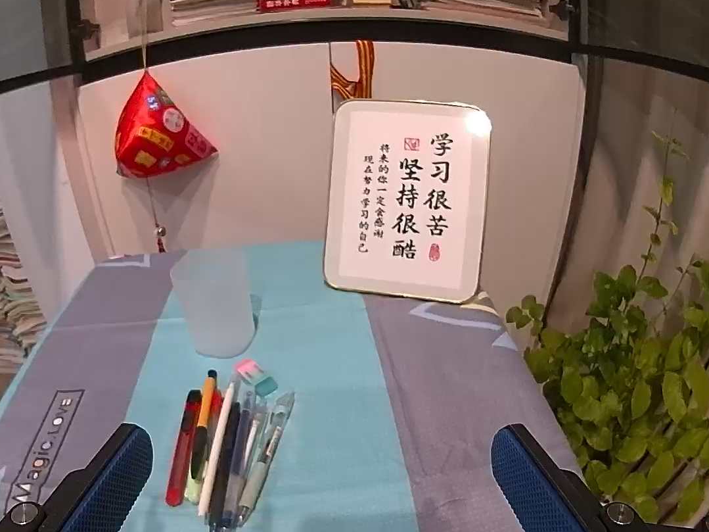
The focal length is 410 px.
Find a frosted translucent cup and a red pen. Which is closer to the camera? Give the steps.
Frosted translucent cup: at (211, 282), depth ≈ 36.0 cm
Red pen: at (181, 460), depth ≈ 30.3 cm
Depths: 30.3 < 36.0
Closer to the camera: red pen
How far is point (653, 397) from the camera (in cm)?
48.4
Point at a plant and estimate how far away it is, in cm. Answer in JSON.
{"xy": [627, 386], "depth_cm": 49.6}
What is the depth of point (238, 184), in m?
0.771
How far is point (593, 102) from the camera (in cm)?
65.4
